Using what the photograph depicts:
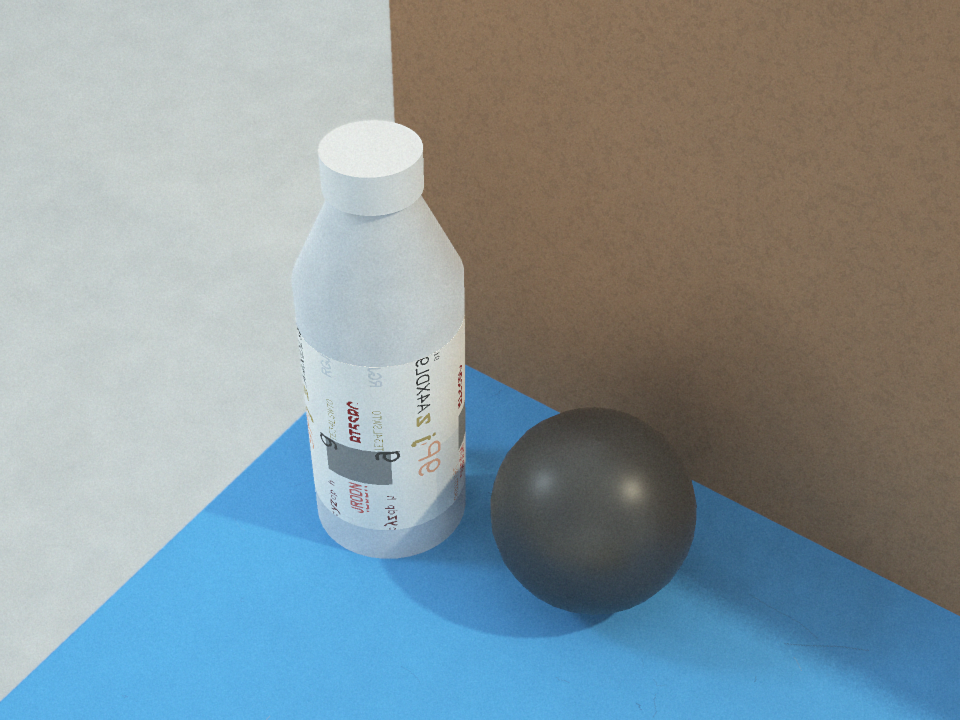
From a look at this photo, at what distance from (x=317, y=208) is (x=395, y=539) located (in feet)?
5.027

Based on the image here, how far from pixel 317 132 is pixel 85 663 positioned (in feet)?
5.690

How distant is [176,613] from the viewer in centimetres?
44.8

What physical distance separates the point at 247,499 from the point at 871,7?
270 millimetres

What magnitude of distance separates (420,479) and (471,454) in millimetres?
62

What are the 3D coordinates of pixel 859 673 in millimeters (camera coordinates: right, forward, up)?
(121, 431, -100)

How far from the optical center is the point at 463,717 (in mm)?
419

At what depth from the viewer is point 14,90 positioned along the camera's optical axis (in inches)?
86.38

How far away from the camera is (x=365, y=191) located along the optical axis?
378mm

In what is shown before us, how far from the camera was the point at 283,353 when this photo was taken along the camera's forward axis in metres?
1.716

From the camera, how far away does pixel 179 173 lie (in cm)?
201.7

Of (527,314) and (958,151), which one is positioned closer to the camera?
(958,151)

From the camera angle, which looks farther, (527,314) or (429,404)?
(527,314)

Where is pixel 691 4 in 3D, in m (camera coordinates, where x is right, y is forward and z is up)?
(0.060, 0.383, 0.101)

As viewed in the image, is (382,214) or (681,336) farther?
(681,336)

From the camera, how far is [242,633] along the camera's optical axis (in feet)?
1.451

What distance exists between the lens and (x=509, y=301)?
0.503 meters
